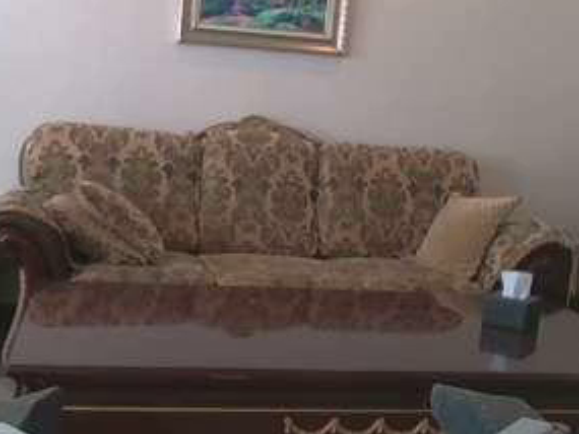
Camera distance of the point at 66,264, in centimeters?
That's 286.3cm.
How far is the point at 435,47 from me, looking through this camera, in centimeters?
Roughly 402.3cm.
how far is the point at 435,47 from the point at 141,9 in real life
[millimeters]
Just about 1451mm.
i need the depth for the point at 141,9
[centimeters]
The depth is 365.9cm.
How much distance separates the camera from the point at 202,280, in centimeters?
Approximately 292.2cm.
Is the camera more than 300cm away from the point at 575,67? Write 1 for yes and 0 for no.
1
